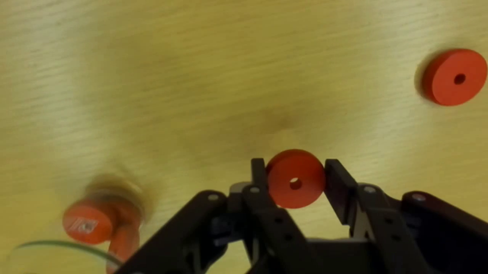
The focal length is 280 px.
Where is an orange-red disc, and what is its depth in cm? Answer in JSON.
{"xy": [289, 171], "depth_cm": 15.6}
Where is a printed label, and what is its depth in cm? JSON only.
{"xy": [85, 225], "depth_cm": 19.8}
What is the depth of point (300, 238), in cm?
8.8
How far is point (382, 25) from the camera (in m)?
0.175
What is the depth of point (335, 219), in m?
0.237
